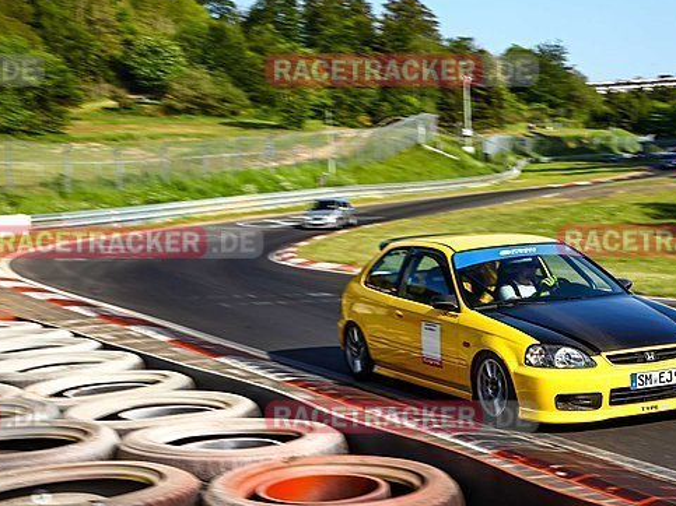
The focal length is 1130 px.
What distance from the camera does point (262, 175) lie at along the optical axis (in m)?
54.9

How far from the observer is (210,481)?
5.52 m

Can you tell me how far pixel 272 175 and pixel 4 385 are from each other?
4793cm

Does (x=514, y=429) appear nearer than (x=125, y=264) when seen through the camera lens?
Yes

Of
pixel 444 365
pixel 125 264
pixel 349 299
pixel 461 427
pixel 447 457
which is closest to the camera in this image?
pixel 447 457

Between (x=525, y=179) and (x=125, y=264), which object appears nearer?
(x=125, y=264)

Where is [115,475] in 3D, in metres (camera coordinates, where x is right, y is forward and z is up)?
(-1.10, 5.64, -1.10)

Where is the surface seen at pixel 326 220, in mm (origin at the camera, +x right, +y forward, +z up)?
(-378, 39028, 1133)

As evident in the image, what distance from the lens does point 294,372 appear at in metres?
10.7

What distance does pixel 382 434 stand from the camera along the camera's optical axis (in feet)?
20.2

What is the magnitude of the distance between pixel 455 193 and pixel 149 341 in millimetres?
51591

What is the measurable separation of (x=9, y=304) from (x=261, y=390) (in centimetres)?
1214

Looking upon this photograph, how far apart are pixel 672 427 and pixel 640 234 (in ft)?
90.6

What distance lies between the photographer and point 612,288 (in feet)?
32.2

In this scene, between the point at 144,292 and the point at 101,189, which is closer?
the point at 144,292

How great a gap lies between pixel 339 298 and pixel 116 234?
2086cm

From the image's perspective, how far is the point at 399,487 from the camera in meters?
5.57

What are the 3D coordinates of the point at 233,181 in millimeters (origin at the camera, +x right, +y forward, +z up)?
(-4839, 52675, 3331)

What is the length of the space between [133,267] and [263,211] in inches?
879

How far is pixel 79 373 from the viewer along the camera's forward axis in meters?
8.38

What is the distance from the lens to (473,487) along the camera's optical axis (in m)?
5.36

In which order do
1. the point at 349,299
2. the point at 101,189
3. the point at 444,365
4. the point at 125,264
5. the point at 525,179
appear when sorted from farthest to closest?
the point at 525,179 > the point at 101,189 > the point at 125,264 > the point at 349,299 > the point at 444,365

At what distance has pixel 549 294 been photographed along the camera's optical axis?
31.2 feet
